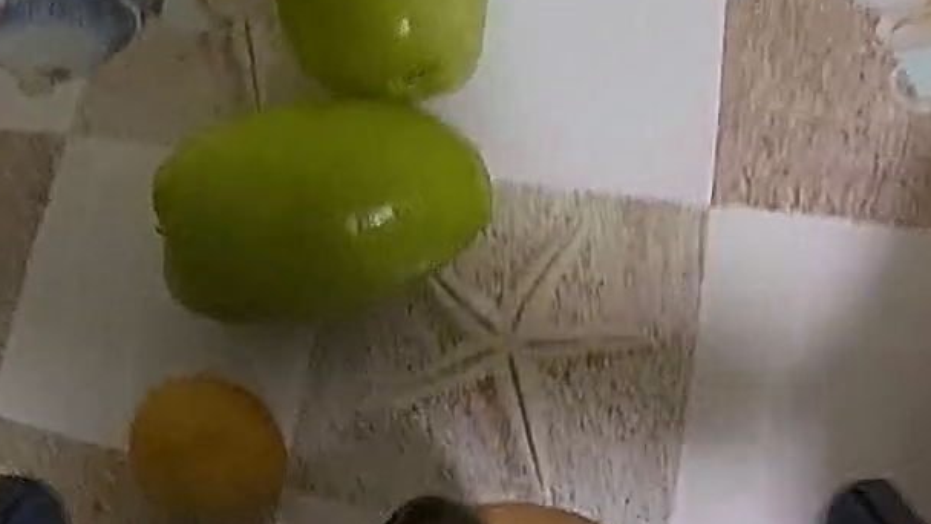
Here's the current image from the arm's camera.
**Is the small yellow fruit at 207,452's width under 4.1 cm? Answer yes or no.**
Yes

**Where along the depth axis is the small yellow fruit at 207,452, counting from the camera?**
It's roughly 14.3 cm from the lens.

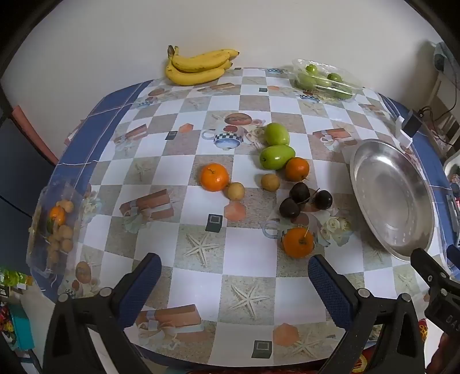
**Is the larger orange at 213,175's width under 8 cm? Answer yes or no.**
Yes

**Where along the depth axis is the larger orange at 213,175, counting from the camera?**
It's roughly 23.4 cm from the lens.

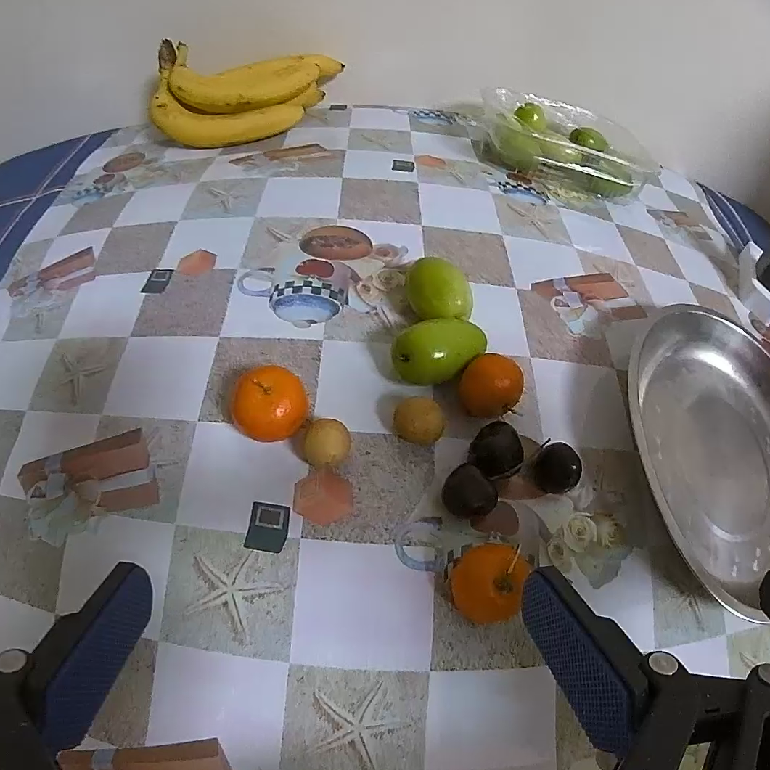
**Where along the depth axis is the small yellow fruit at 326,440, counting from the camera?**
It's roughly 22.0 cm from the lens.

